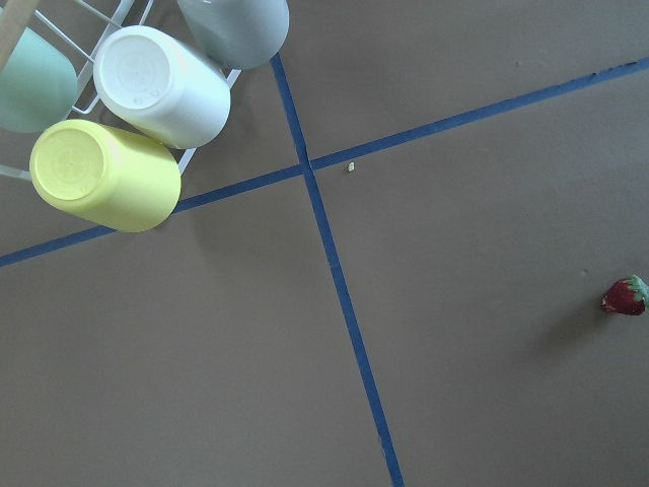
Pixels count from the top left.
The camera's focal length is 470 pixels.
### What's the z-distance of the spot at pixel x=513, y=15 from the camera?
0.414 meters

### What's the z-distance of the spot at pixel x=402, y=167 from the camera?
0.420 meters

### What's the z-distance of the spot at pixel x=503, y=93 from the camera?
0.413 meters

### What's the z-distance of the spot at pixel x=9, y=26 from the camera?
0.241 meters

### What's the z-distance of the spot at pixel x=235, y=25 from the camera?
0.309 meters

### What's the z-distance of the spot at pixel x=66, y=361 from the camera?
0.442 meters

